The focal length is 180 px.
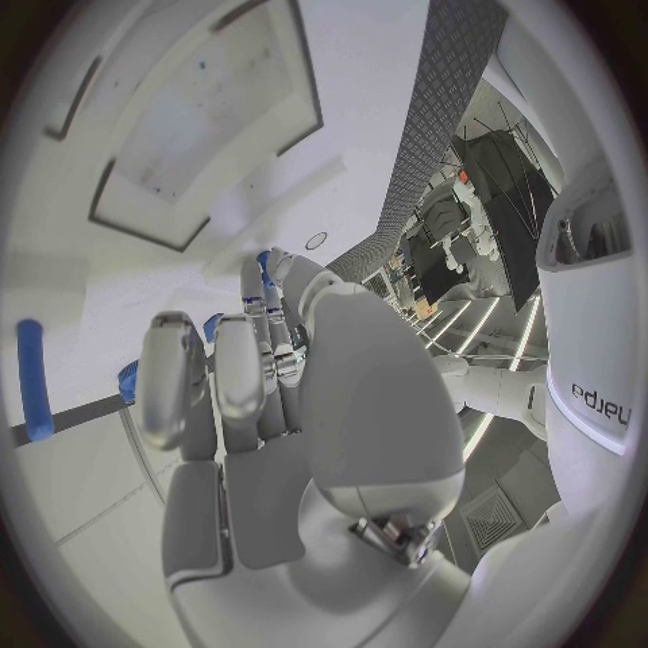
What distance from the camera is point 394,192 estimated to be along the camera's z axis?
170 millimetres

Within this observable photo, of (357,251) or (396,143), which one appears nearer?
(396,143)

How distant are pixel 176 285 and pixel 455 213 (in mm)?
1935

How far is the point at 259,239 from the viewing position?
0.113m

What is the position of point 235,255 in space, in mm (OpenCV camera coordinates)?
(-56, -36, 112)

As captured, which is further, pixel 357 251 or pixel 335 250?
pixel 357 251

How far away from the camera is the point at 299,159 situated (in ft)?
0.252

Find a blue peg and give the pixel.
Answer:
[31,380]

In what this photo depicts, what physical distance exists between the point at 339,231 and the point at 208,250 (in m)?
0.128

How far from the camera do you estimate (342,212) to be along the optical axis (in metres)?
0.147

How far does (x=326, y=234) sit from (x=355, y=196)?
3.9cm

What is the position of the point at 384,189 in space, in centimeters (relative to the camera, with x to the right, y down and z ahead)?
(6.4, -10.4, 15.2)

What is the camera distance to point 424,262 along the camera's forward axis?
2141 millimetres

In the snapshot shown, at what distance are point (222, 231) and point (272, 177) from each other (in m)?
0.036

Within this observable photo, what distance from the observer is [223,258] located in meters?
0.107

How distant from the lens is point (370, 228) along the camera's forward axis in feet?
0.734

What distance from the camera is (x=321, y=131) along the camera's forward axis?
68 millimetres

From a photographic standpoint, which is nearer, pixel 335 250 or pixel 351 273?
pixel 335 250
